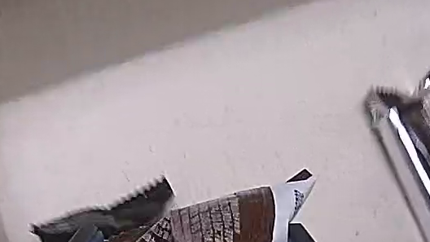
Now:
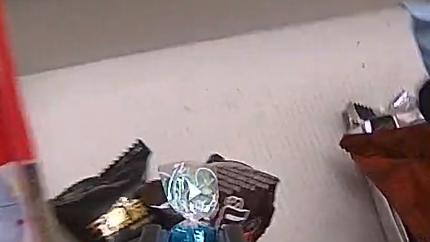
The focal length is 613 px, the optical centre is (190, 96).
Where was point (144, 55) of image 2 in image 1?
[123, 65]
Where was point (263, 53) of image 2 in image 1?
[263, 44]
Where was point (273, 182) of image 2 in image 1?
[273, 208]
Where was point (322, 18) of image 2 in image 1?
out of view
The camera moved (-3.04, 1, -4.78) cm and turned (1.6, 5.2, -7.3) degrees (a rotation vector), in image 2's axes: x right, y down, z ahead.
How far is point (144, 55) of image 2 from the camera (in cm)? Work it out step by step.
In image 1: (123, 65)
Lens distortion: small
Without the rotation = (123, 65) rotated by (-1.6, -5.2, 7.3) degrees = (70, 70)
Disparity in x = 70 - 144 = -74 px
Pixels from centre = 70 - 190 = -120 px
Depth = (focal length * move right - pixels from centre * move ahead) / disparity = (613 * (-3.04) - (-120) * (-4.78)) / (-74) = (-1863.52 - 573.6) / (-74) = -2437.12 / (-74) = 32.9 cm
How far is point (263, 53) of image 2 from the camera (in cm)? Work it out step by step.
In image 1: (263, 44)
Lens distortion: small
Without the rotation = (263, 44) rotated by (-1.6, -5.2, 7.3) degrees = (212, 68)
Disparity in x = 212 - 263 = -51 px
Pixels from centre = 212 - 190 = 22 px
Depth = (focal length * move right - pixels from centre * move ahead) / disparity = (613 * (-3.04) - 22 * (-4.78)) / (-51) = (-1863.52 - (-105.16)) / (-51) = -1758.36 / (-51) = 34.5 cm
